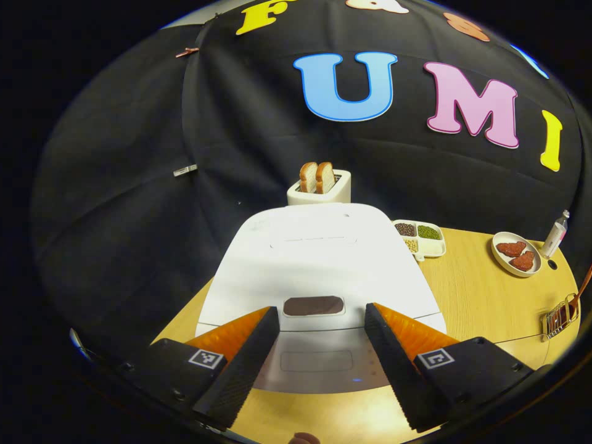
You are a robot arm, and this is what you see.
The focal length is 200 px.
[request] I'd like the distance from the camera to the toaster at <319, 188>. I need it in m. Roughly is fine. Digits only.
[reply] 0.44
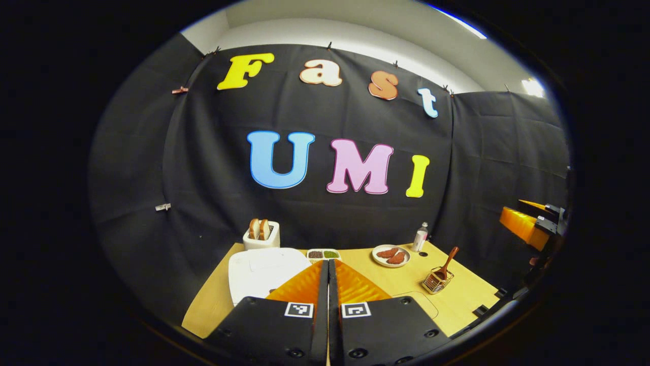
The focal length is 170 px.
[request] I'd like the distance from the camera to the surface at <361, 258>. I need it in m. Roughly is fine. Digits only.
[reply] 0.71
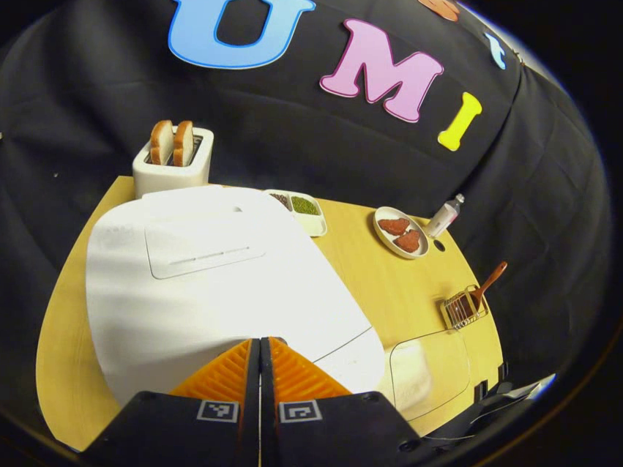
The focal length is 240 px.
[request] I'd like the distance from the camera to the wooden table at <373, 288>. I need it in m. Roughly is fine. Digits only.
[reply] 0.49
